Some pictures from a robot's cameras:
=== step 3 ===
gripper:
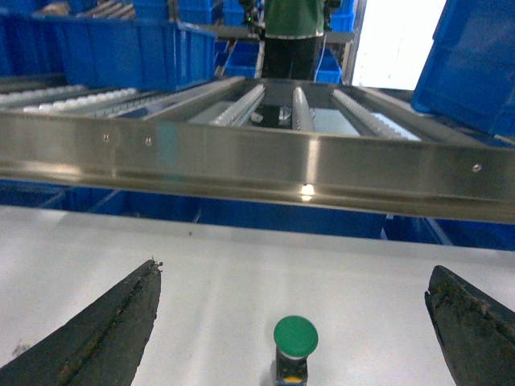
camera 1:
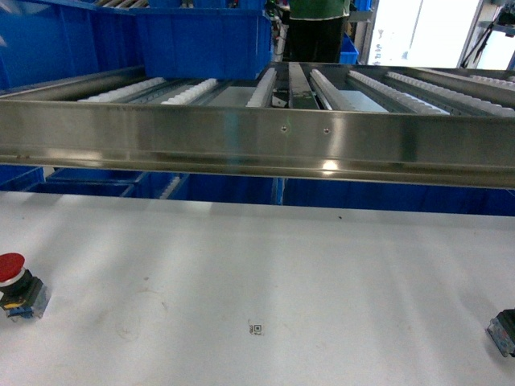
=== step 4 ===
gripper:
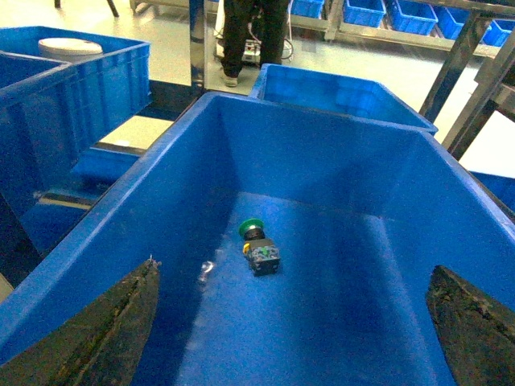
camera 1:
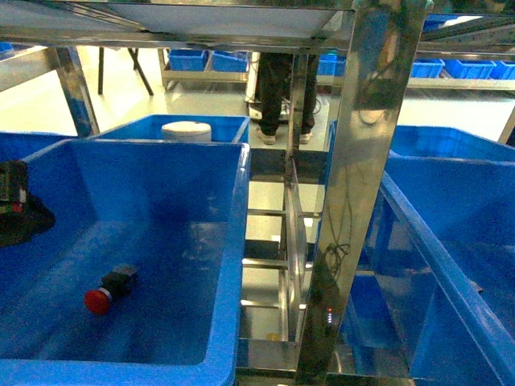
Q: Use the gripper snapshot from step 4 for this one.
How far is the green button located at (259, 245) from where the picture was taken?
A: 42.8 centimeters
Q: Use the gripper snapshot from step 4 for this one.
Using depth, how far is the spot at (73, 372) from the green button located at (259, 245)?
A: 37.0 centimeters
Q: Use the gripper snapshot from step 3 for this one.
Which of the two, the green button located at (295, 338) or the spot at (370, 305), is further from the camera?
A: The spot at (370, 305)
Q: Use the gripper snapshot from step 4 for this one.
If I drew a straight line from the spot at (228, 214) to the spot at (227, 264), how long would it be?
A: 11.2 centimeters
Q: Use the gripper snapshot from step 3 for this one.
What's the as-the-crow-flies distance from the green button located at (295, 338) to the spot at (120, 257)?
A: 29.8 centimeters
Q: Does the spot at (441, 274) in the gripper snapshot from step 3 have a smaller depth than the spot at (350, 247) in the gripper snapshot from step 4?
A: Yes
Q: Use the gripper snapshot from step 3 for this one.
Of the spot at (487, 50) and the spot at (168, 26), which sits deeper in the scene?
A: The spot at (168, 26)
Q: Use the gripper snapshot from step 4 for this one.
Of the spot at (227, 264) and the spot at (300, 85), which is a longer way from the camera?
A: The spot at (300, 85)
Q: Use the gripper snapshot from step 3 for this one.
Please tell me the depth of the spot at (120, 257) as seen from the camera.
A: 45.1 centimeters
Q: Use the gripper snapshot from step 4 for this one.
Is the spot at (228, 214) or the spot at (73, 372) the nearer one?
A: The spot at (73, 372)
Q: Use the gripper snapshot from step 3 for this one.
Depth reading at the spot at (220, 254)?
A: 46.7 centimeters
